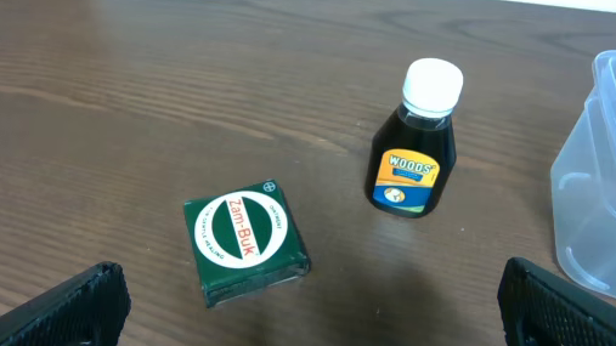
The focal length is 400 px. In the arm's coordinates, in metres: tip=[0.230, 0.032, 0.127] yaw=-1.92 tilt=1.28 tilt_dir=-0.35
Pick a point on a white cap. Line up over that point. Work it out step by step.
White cap: pixel (435, 77)
Where the gripper would land: below the image
Offset right in the image ≈ 0.072 m
Offset up in the image ≈ 0.136 m
Image right, in the arm's axes = (cos(yaw), sin(yaw)) = (cos(-1.92), sin(-1.92)) = (-0.342, -0.940)
Image up, in the arm's axes = (-sin(yaw), cos(yaw)) = (0.940, -0.342)
Move = offset right * image right + offset up * image up = 0.072 * (-0.342, -0.940) + 0.136 * (0.940, -0.342) = (0.103, -0.114) m
Goal = tip + move = (0.230, 0.032) + (0.103, -0.114) = (0.333, -0.082) m
Distance to move = sqrt(0.103^2 + (-0.114)^2) = 0.154 m
Lined up before the move (within 0.02 m)? 0.154 >= 0.02, so no
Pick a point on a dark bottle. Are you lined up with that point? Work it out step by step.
Dark bottle: pixel (413, 142)
Where the gripper would land: below the image
Offset right in the image ≈ 0.068 m
Offset up in the image ≈ 0.127 m
Image right, in the arm's axes = (cos(yaw), sin(yaw)) = (cos(-1.92), sin(-1.92)) = (-0.342, -0.940)
Image up, in the arm's axes = (-sin(yaw), cos(yaw)) = (0.940, -0.342)
Move = offset right * image right + offset up * image up = 0.068 * (-0.342, -0.940) + 0.127 * (0.940, -0.342) = (0.096, -0.107) m
Goal = tip + move = (0.230, 0.032) + (0.096, -0.107) = (0.326, -0.075) m
Distance to move = sqrt(0.096^2 + (-0.107)^2) = 0.144 m
Lined up (within 0.02 m)? 0.144 >= 0.02, so no
